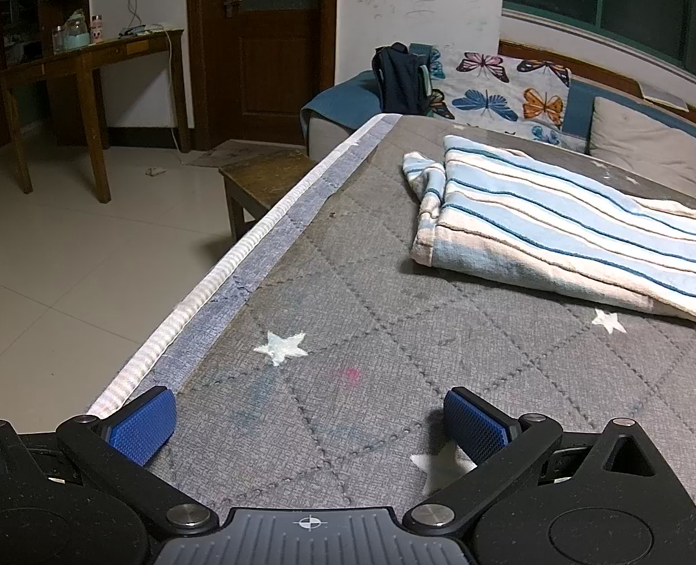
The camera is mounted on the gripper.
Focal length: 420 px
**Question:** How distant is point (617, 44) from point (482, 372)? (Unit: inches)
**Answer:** About 108.0 inches.

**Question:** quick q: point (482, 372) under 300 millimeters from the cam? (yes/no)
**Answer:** Yes.

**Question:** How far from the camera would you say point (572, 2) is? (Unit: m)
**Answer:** About 1.880 meters.

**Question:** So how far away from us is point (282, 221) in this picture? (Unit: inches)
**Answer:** About 11.1 inches.

